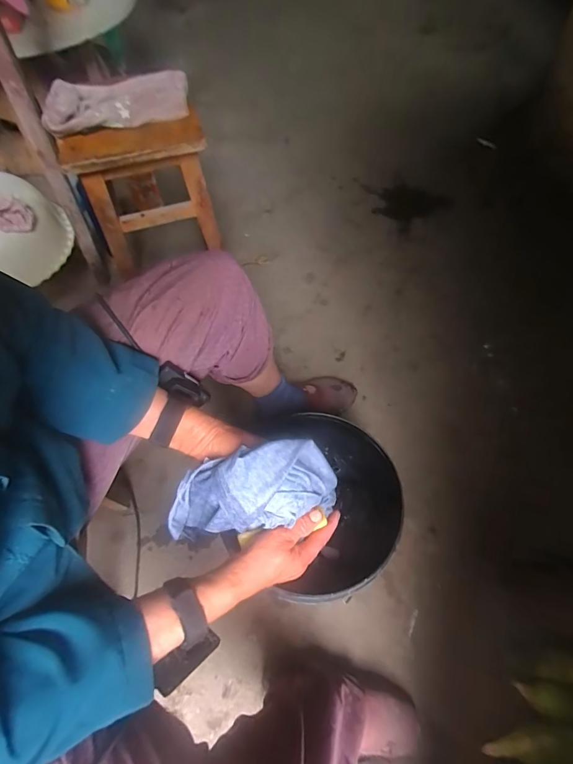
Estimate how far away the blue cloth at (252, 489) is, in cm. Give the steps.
Endpoints: (173, 500), (337, 482)
True span ≈ 17.9 cm
Span in the image = √((337 − 173)² + (500 − 482)²) = 165 px
Focal length ≈ 390 px
Distance from the camera = focal length × true span ÷ span in the image = 390 × 17.9 ÷ 165 = 42.3 cm
